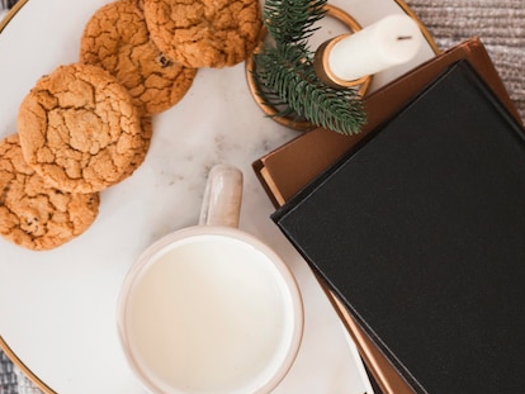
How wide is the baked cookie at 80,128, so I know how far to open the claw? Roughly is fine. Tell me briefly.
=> Something like 0.07 metres.
